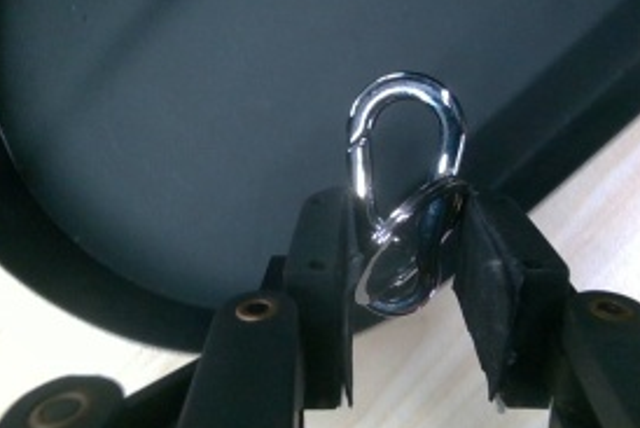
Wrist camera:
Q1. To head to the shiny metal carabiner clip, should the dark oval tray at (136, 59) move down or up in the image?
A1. down

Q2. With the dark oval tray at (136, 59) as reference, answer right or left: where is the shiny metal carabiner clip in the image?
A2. right

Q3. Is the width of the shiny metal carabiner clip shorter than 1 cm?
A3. No.

